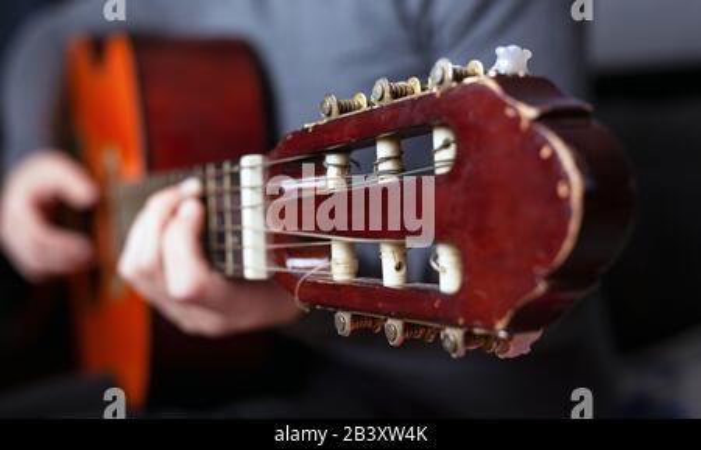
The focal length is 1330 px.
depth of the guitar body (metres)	1.28
